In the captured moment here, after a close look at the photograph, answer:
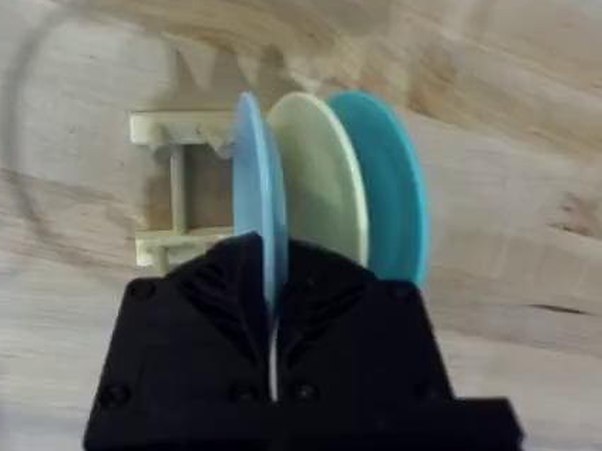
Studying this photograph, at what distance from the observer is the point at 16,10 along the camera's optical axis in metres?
0.240

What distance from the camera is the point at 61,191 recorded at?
0.891ft

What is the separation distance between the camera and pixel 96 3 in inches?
9.80

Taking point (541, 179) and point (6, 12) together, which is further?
point (541, 179)

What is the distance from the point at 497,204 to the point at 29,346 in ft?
1.006

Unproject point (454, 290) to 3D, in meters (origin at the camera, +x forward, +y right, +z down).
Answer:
(0.370, 0.106, 0.045)

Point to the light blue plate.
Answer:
(258, 177)

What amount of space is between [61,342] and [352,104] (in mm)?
214

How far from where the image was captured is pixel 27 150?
10.25 inches

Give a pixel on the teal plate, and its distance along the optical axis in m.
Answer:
(390,177), 0.215 m

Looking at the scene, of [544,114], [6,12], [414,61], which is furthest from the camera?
[544,114]

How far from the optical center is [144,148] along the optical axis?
0.278 metres

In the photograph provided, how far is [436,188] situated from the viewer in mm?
339

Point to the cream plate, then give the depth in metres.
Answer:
(322, 177), 0.219 metres

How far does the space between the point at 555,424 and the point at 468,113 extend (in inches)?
11.06

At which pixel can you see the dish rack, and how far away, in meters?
(177, 189), 0.281 meters

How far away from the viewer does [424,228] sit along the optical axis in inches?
8.09

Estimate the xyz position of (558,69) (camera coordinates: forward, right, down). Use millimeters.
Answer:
(338, 162, -99)

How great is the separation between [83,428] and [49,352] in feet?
0.192

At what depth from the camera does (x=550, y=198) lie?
1.207 ft

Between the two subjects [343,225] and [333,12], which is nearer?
[343,225]
